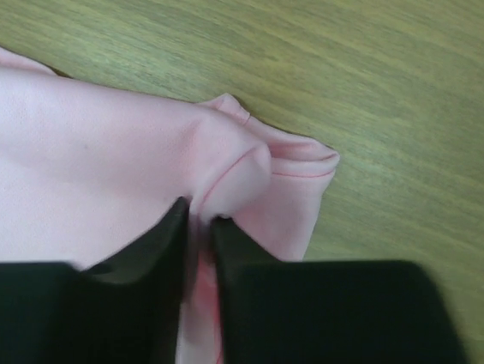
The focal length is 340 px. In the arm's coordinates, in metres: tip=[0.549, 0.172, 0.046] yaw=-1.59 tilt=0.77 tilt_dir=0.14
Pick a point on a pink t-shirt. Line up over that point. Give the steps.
Pink t-shirt: at (60, 168)
Going straight down, the gripper lands at: (207, 192)
Error right in the image ≈ -0.077 m
Error up in the image ≈ 0.013 m
Image right, in the arm's axes = (cos(yaw), sin(yaw)) = (cos(-1.59), sin(-1.59)) = (-0.019, -1.000)
Image up, in the arm's axes = (-sin(yaw), cos(yaw)) = (1.000, -0.019)
Move = error right * image right + error up * image up = -0.077 * (-0.019, -1.000) + 0.013 * (1.000, -0.019) = (0.014, 0.077) m
Target = tip + move = (0.549, 0.172) + (0.014, 0.077) = (0.563, 0.249) m
Length of the move = sqrt(0.014^2 + 0.077^2) = 0.078 m
Lined up before moving (within 0.02 m)? 0.078 >= 0.02, so no
